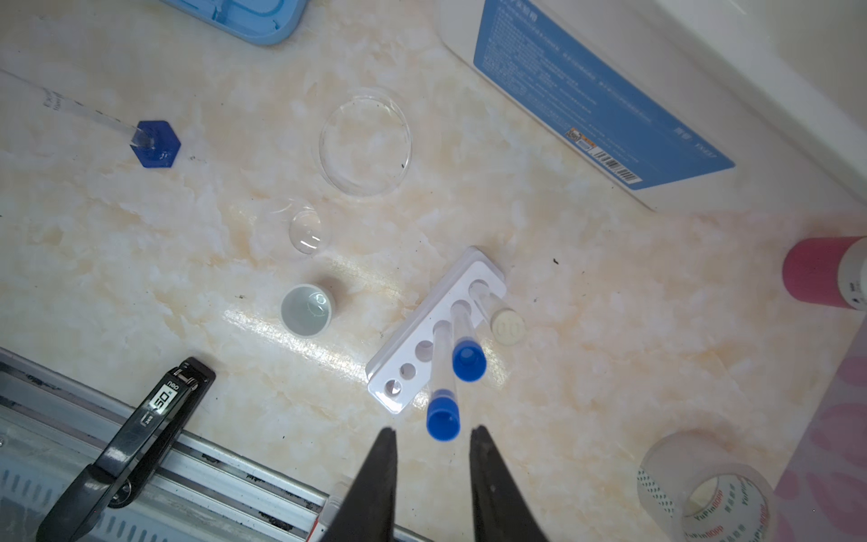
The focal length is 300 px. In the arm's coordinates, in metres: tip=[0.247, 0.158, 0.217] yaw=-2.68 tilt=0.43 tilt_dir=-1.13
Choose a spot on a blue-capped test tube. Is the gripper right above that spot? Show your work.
Blue-capped test tube: at (468, 354)
Going straight down, the gripper lands at: (425, 329)
Offset right in the picture ~ 0.019 m
Offset up in the picture ~ 0.014 m, ignoring height (the point only appears below the landing spot because of the viewpoint)
Picture right, in the arm's axes = (cos(yaw), sin(yaw)) = (cos(-2.68), sin(-2.68)) = (-0.895, -0.445)
Picture up, in the arm's axes = (-sin(yaw), cos(yaw)) = (0.445, -0.895)
Move = offset right * picture right + offset up * picture up = 0.019 * (-0.895, -0.445) + 0.014 * (0.445, -0.895) = (-0.011, -0.021) m
Target = tip + move = (0.247, 0.158) + (-0.011, -0.021) = (0.236, 0.137) m
Distance to move = sqrt((-0.011)**2 + (-0.021)**2) = 0.024 m
Lined up (within 0.02 m)? 0.024 >= 0.02, so no
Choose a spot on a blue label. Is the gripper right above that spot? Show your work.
Blue label: at (558, 80)
Going straight down, the gripper lands at: (425, 329)
Offset right in the picture ~ 0.093 m
Offset up in the picture ~ 0.171 m
Picture right, in the arm's axes = (cos(yaw), sin(yaw)) = (cos(-2.68), sin(-2.68)) = (-0.895, -0.445)
Picture up, in the arm's axes = (-sin(yaw), cos(yaw)) = (0.445, -0.895)
Move = offset right * picture right + offset up * picture up = 0.093 * (-0.895, -0.445) + 0.171 * (0.445, -0.895) = (-0.007, -0.194) m
Target = tip + move = (0.247, 0.158) + (-0.007, -0.194) = (0.240, -0.036) m
Distance to move = sqrt((-0.007)**2 + (-0.194)**2) = 0.194 m
Lined up (within 0.02 m)? 0.194 >= 0.02, so no
